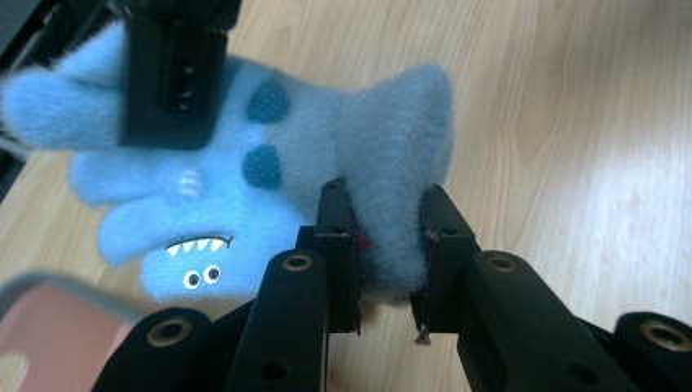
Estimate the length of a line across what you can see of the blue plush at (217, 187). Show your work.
Real span ≈ 7.9 cm
Endpoints: (203, 295), (234, 57)
Apparent span = √((234 - 203)² + (295 - 57)²) = 240 px
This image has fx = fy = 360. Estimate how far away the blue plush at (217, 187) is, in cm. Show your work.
Distance = focal length · real span / apparent span = 360 · 7.9 / 240 = 11.8 cm
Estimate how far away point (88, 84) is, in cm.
9.9
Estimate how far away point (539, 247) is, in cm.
20.4
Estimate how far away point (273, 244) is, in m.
0.102
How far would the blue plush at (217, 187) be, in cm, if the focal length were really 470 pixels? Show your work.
Distance = focal length · real span / apparent span = 470 · 7.9 / 240 = 15.5 cm
